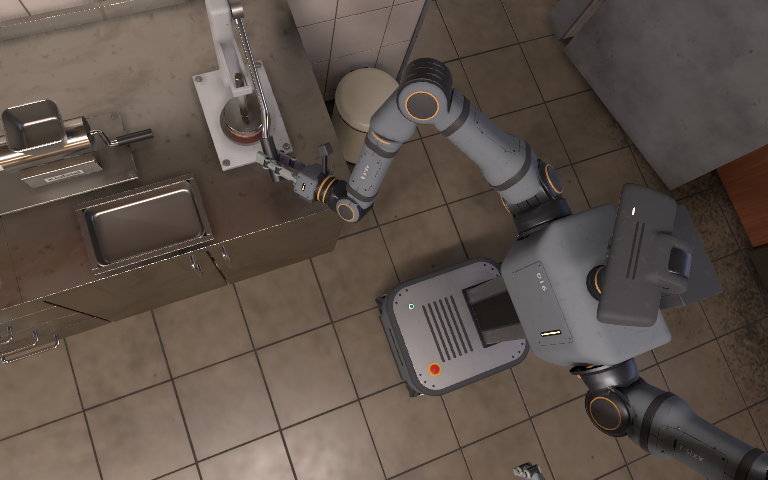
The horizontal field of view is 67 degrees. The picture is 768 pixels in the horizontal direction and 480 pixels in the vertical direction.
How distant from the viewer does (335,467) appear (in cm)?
211.2

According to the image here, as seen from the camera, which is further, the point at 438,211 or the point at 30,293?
the point at 438,211

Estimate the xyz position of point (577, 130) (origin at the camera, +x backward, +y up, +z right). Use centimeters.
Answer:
(-259.7, 49.2, 87.0)

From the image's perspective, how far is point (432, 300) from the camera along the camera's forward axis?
2056 mm

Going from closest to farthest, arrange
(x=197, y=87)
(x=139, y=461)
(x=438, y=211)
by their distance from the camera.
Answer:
(x=197, y=87) → (x=139, y=461) → (x=438, y=211)

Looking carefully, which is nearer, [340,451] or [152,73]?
[152,73]

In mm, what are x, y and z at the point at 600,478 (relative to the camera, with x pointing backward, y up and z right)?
(-2264, -934, 848)

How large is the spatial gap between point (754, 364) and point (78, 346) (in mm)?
2718

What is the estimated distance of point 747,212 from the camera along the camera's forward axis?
2545mm

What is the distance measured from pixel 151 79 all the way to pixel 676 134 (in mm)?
2019

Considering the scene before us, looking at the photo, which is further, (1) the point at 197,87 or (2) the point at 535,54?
(2) the point at 535,54

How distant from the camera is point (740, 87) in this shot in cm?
203.2

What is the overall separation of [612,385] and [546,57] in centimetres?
199.4

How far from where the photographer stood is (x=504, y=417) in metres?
2.254

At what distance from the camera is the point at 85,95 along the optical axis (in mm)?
1408

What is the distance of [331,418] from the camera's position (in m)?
2.148

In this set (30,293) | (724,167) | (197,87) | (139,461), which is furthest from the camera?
(724,167)

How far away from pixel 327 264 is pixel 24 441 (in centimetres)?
120.2

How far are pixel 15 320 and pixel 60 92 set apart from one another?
0.593 meters

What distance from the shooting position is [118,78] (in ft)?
4.695

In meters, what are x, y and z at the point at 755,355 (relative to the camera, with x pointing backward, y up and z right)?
(-2.492, -0.498, 1.602)

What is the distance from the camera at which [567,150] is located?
2.566m

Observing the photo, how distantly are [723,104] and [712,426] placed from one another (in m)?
1.595
